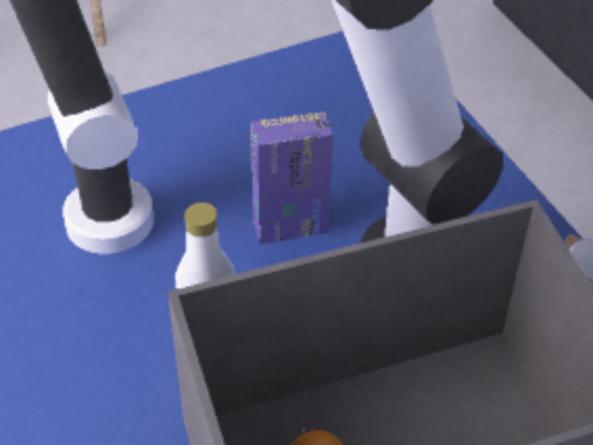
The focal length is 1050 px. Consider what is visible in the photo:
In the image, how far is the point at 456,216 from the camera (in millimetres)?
1135

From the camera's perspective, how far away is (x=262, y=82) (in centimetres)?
151.8

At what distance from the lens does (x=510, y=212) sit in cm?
105.2

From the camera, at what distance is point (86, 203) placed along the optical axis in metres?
1.273

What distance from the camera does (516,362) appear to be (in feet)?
3.907

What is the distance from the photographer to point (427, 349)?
46.87 inches
